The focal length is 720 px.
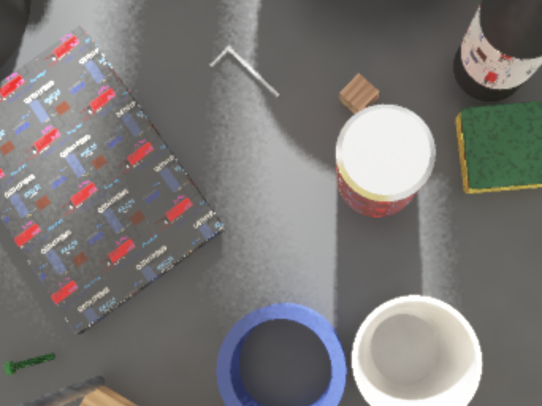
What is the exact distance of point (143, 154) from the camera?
0.602m

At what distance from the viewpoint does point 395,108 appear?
48.1 cm

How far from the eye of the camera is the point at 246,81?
61.7 cm

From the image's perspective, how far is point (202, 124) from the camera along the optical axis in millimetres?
617

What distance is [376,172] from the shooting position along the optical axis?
1.562 ft

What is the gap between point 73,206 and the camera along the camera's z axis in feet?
1.978

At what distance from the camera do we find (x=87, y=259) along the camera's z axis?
59.7 centimetres

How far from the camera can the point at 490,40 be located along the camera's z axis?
480 millimetres
